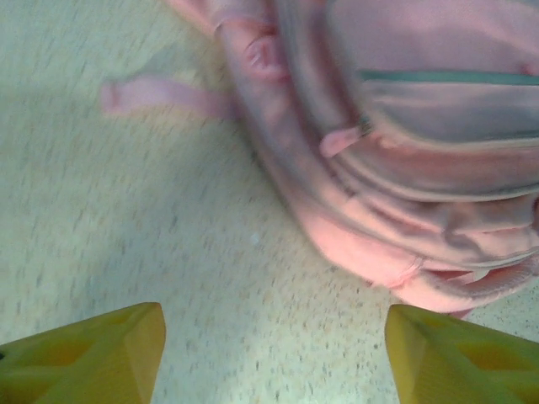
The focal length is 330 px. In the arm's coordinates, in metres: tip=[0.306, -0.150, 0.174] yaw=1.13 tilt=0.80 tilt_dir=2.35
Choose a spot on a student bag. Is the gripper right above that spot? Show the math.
Student bag: at (421, 126)
Spot straight below the gripper: (201, 302)
Gap right in the image ≈ 0.118 m
Gap up in the image ≈ 0.110 m
Image right, in the arm's axes = (cos(yaw), sin(yaw)) = (cos(1.13), sin(1.13)) = (0.427, 0.904)
Image up, in the arm's axes = (-sin(yaw), cos(yaw)) = (-0.904, 0.427)
Move = gap right × image right + gap up × image up = 0.118 × (0.427, 0.904) + 0.110 × (-0.904, 0.427) = (-0.049, 0.154) m
Goal = tip + move = (0.306, -0.150) + (-0.049, 0.154) = (0.257, 0.004) m
Length of the move = √((-0.049)² + 0.154²) = 0.162 m
Lined up (within 0.02 m)? 0.162 ≥ 0.02, so no
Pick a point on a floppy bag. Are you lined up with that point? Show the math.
Floppy bag: at (404, 126)
Spot straight below the gripper: (201, 302)
Gap right in the image ≈ 0.106 m
Gap up in the image ≈ 0.109 m
Image right, in the arm's axes = (cos(yaw), sin(yaw)) = (cos(1.13), sin(1.13)) = (0.427, 0.904)
Image up, in the arm's axes = (-sin(yaw), cos(yaw)) = (-0.904, 0.427)
Move = gap right × image right + gap up × image up = 0.106 × (0.427, 0.904) + 0.109 × (-0.904, 0.427) = (-0.053, 0.142) m
Goal = tip + move = (0.306, -0.150) + (-0.053, 0.142) = (0.253, -0.008) m
Length of the move = √((-0.053)² + 0.142²) = 0.152 m
Lined up (within 0.02 m)? 0.152 ≥ 0.02, so no
